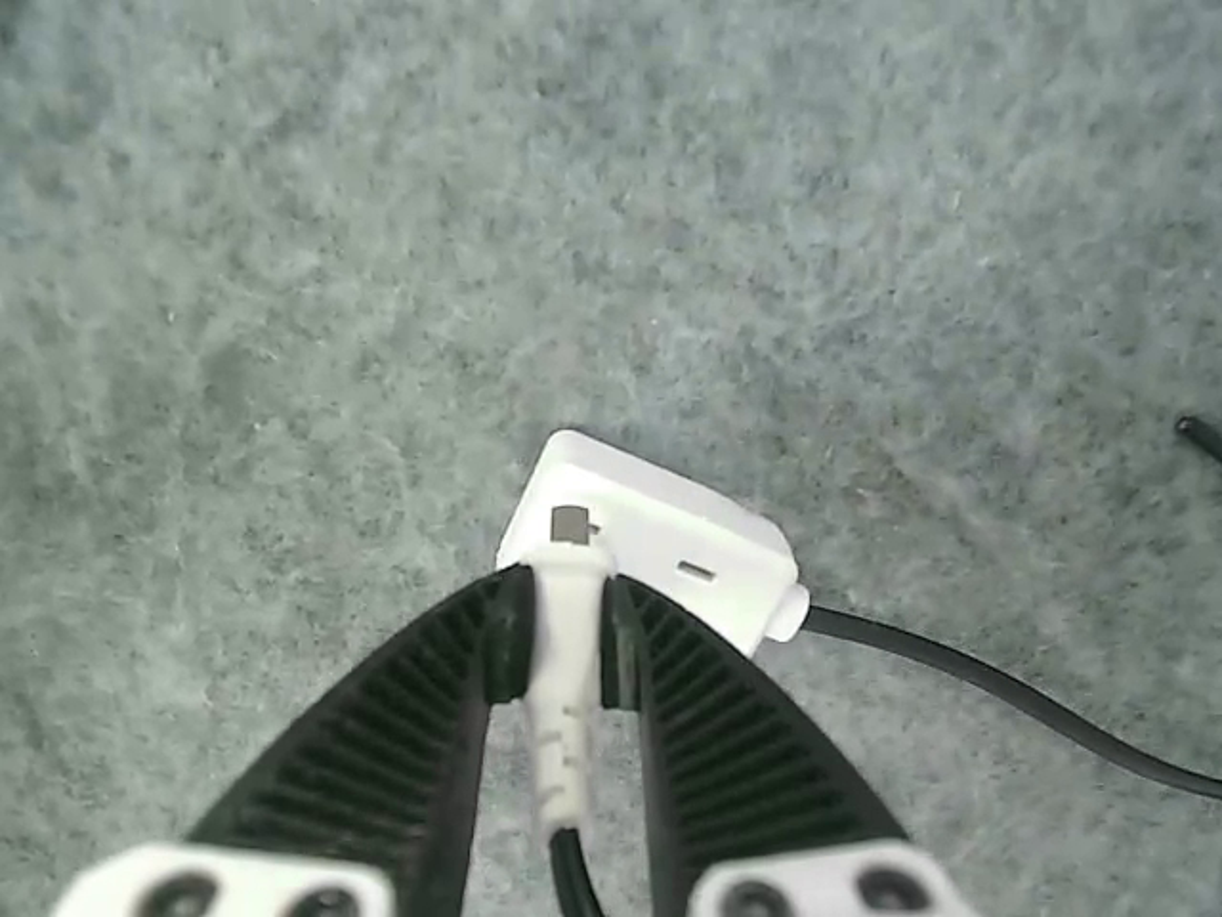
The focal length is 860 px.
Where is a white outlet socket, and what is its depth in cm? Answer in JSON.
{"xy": [669, 537], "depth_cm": 15.0}
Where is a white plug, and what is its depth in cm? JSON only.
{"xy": [558, 734], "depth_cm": 11.9}
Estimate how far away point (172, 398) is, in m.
0.156
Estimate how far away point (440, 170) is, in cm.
14.5
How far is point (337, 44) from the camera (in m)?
0.138
